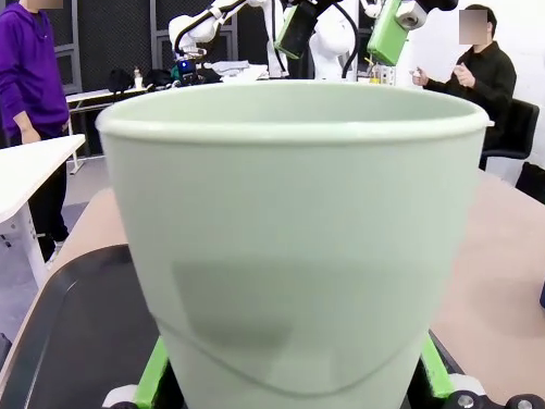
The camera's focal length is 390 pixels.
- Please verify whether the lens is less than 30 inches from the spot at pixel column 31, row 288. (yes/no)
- no
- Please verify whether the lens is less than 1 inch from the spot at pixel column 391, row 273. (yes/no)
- no
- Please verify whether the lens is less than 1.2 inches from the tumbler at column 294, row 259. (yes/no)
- no
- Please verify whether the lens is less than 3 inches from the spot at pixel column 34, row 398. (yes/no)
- no
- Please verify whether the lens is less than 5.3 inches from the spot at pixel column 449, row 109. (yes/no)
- yes
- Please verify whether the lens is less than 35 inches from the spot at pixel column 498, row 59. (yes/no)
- no
